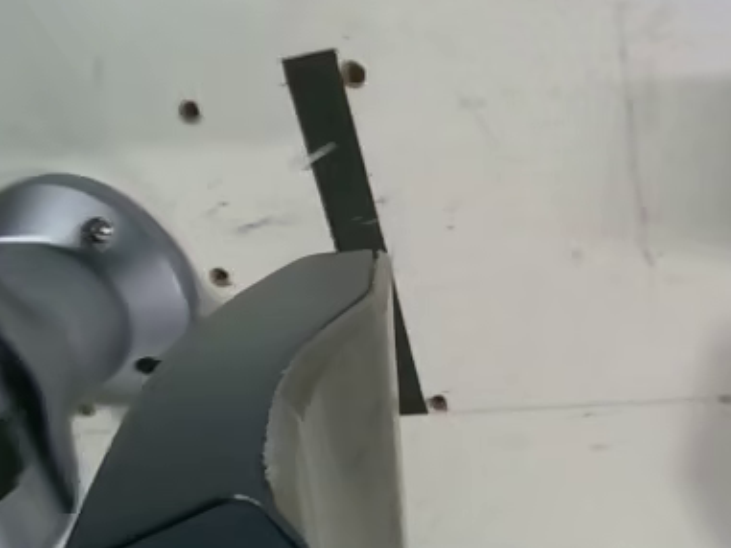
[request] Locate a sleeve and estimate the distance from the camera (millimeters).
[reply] I can't find the sleeve in this picture.
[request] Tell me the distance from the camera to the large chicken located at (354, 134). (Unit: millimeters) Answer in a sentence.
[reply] I can't tell, because I don't see any large chicken.
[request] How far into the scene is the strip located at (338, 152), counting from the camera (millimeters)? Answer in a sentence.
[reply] Measured from the camera, the strip located at (338, 152) is 275 mm away.
